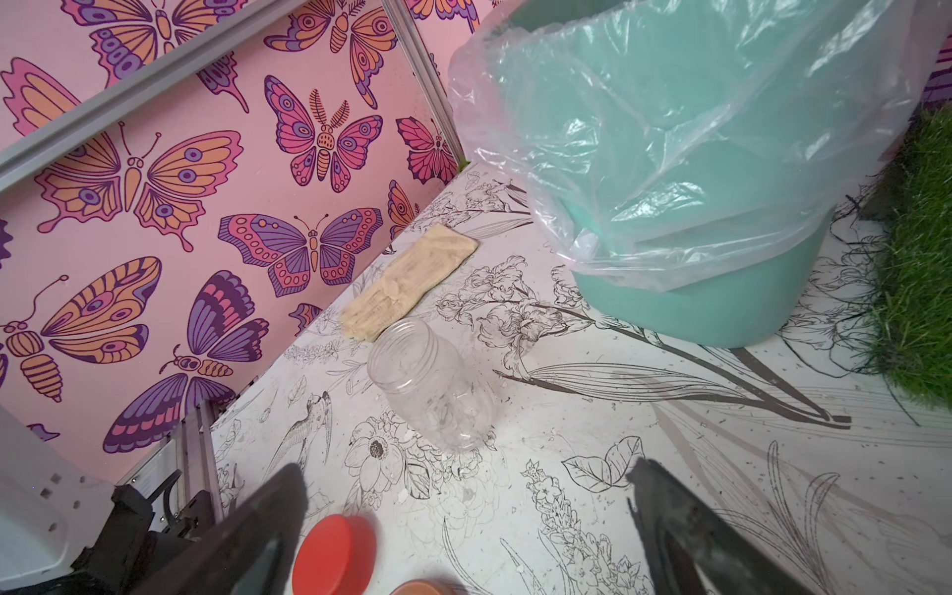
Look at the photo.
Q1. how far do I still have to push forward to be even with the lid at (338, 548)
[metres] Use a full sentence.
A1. In the pointing direction, the distance still to close between the jaws and the lid at (338, 548) is 0.107 m.

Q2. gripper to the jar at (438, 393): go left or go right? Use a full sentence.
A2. The lateral correction needed for the jar at (438, 393) is to the left.

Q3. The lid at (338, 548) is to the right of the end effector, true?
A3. No.

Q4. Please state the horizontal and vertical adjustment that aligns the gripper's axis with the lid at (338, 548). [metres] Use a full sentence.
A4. To line the gripper up with the lid at (338, 548) in its own frame, it should move 0.116 m left and 0.234 m down.

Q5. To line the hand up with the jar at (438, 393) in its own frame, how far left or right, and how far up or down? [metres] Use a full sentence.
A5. The in-plane displacement from the gripper axis to the jar at (438, 393) amounts to 0.026 m left and 0.104 m down.

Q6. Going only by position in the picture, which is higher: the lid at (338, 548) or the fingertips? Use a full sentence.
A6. In the picture, the fingertips appear higher than the lid at (338, 548).

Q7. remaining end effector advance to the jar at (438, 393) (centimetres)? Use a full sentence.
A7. The remaining forward travel before the fingers are even with the jar at (438, 393) is 14.8 cm.

